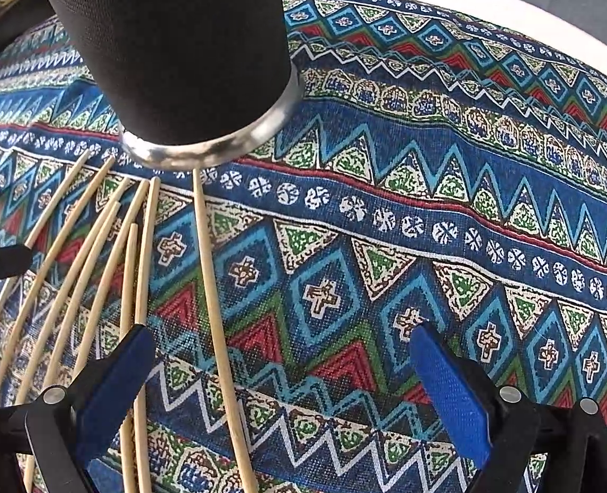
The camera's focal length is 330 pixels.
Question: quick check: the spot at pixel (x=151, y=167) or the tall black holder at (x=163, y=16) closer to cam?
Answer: Closer: the tall black holder at (x=163, y=16)

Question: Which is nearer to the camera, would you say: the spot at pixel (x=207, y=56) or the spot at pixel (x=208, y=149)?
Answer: Closer: the spot at pixel (x=207, y=56)

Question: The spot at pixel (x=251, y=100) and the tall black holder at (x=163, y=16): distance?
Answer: Roughly 2.5in in a straight line.

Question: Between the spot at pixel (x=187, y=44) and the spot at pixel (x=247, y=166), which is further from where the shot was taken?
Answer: The more distant is the spot at pixel (x=247, y=166).

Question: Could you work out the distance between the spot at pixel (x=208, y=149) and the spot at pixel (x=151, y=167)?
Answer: I get 1.4in.

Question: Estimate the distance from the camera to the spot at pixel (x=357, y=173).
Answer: Maybe 5.9in.

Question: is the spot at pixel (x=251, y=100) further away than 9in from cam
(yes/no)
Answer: no

